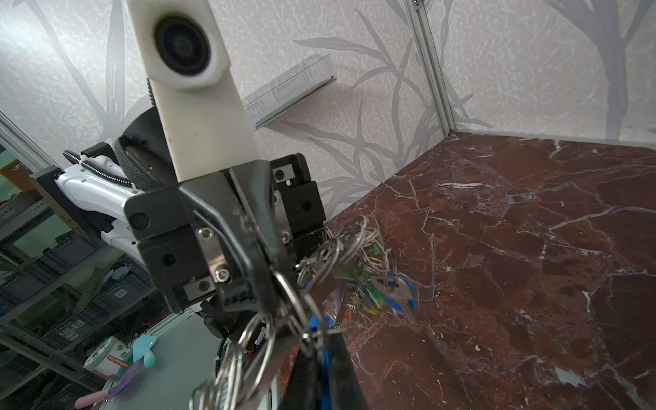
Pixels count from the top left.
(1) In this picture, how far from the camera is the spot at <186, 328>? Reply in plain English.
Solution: The camera sees the spot at <186, 328> at a depth of 68.4 cm.
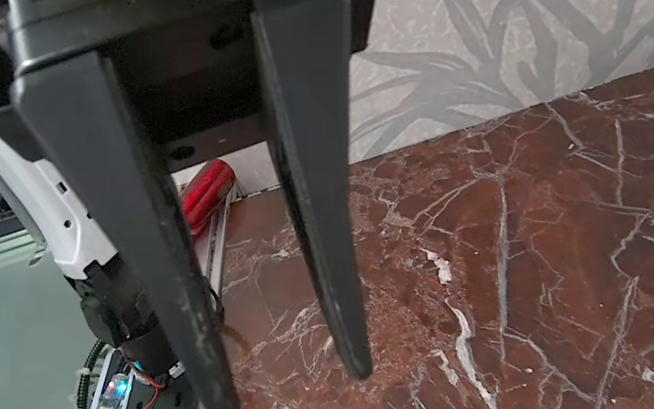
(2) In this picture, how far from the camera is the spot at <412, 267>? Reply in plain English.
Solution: The camera sees the spot at <412, 267> at a depth of 56.0 cm.
